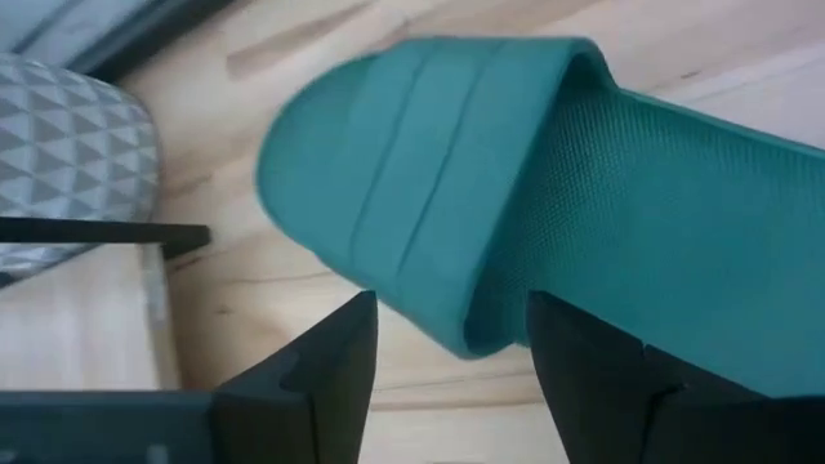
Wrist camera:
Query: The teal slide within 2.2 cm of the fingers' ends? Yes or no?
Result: no
